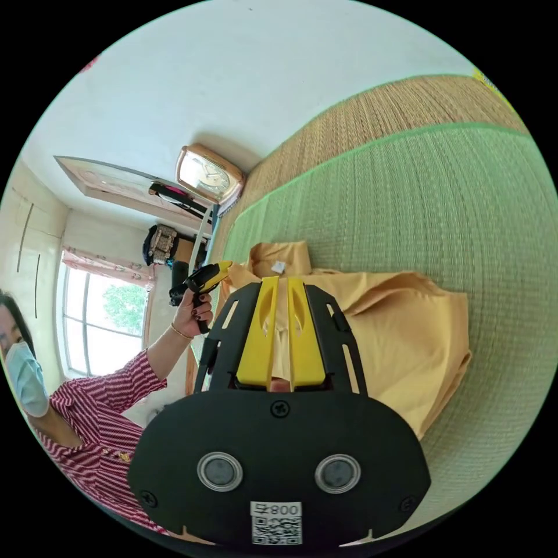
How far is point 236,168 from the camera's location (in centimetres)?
75.9

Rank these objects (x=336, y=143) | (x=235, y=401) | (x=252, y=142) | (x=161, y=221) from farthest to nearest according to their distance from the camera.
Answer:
(x=161, y=221) > (x=252, y=142) > (x=336, y=143) > (x=235, y=401)

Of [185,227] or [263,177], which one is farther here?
[185,227]

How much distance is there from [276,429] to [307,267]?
0.989 ft

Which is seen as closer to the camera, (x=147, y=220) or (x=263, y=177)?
(x=263, y=177)

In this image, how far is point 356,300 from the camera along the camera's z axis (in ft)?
0.72

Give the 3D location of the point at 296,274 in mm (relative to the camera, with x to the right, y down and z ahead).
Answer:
(32, -17, 350)

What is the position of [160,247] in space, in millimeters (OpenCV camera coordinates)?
(-1781, -511, 2002)

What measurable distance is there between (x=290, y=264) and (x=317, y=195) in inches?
7.05

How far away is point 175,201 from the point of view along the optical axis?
1.12 meters

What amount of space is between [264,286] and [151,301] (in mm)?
3613

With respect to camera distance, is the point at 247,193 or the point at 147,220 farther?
the point at 147,220

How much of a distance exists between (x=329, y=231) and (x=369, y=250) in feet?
0.32

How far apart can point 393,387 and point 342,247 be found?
0.775 feet

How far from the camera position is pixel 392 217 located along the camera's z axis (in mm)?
212

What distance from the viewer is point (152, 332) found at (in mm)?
2663

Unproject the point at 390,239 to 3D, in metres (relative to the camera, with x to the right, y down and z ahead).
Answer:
(0.166, -0.065, 0.212)

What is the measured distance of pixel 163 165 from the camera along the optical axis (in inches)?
30.14

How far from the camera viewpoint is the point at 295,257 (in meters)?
0.36

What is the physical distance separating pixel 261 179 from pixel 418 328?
764mm

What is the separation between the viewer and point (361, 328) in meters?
0.21

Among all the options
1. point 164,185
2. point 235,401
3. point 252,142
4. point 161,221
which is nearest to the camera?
point 235,401

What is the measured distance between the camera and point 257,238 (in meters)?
0.55
